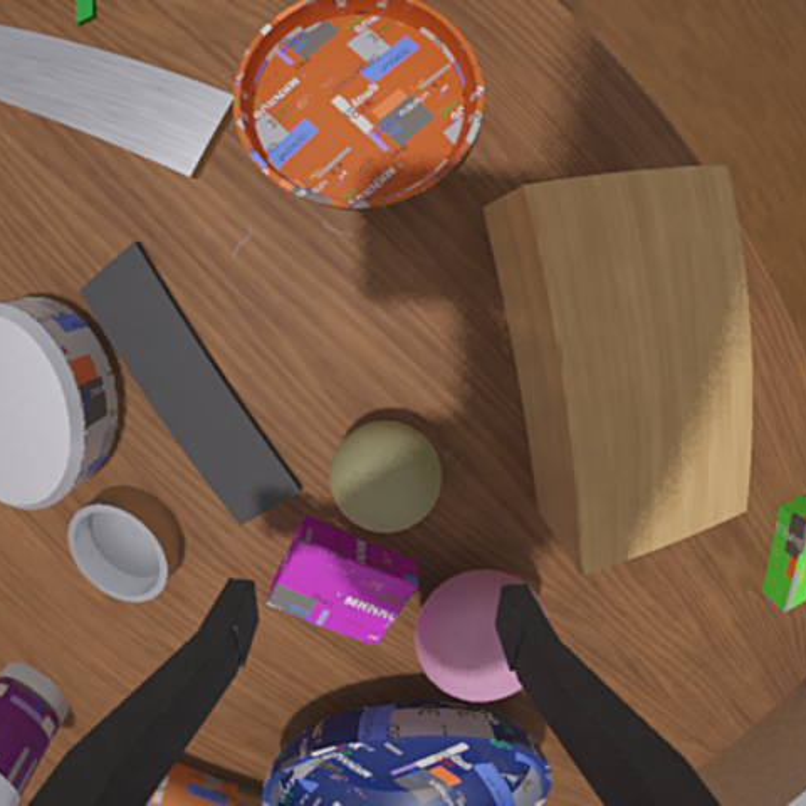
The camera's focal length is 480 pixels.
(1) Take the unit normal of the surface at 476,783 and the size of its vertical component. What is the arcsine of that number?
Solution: ~55 degrees
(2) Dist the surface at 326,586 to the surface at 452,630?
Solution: ~0.053 meters
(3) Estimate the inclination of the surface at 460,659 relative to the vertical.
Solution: ~53 degrees
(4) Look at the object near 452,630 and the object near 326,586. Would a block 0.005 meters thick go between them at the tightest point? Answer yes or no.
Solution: Yes
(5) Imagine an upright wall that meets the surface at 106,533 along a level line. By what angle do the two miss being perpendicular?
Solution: ~0 degrees
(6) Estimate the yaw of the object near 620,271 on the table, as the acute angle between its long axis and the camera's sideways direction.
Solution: ~77 degrees
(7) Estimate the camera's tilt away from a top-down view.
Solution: ~16 degrees
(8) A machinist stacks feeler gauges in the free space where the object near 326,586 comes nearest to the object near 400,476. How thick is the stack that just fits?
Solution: ~0.018 meters
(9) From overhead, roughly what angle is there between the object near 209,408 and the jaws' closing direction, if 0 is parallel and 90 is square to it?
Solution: ~57 degrees
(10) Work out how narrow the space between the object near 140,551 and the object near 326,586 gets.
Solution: ~0.044 meters
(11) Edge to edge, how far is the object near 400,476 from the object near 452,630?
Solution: ~0.034 meters
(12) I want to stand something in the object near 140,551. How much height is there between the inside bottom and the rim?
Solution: ~0.015 meters
